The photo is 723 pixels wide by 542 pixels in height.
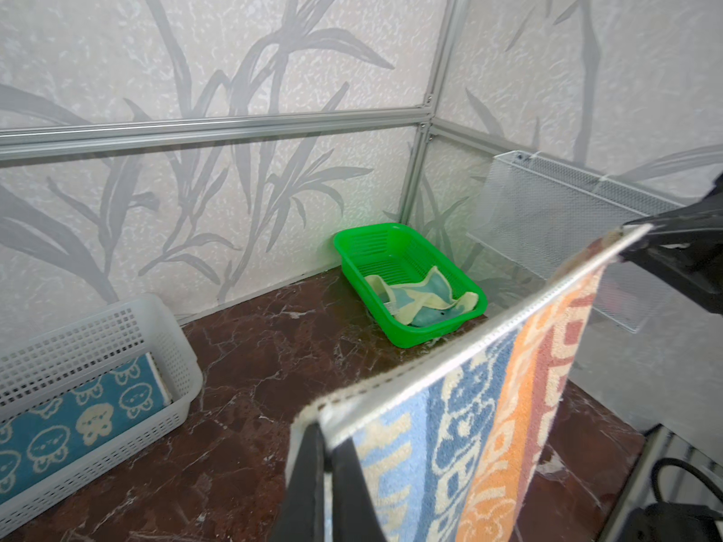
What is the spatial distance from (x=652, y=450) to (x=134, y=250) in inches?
41.11

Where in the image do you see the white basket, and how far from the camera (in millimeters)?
(39,371), 468 millimeters

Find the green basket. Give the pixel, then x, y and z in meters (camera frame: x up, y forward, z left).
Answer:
[429,333], at (-0.127, 0.684, -0.143)

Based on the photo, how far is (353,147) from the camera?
2.534 feet

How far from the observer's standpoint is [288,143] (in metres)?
0.647

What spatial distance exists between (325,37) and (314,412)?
26.95 inches

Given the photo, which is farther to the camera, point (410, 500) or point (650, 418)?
point (650, 418)

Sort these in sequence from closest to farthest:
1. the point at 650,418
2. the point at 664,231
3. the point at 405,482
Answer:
the point at 405,482, the point at 664,231, the point at 650,418

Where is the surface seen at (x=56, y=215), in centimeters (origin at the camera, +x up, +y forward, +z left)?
(8.4, 43.9, 49.1)

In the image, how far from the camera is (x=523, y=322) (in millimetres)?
154

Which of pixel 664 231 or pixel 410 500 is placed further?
pixel 664 231

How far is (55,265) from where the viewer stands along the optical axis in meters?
0.472

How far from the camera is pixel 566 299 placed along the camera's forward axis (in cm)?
18.2

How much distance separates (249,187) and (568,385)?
80.2 cm

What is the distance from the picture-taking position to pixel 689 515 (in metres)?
0.408

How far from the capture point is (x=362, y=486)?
6.9 cm

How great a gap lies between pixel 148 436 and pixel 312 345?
0.331 metres

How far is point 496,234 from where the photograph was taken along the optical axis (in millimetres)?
728

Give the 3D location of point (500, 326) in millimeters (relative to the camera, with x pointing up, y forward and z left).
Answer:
(-23, 144, -62)
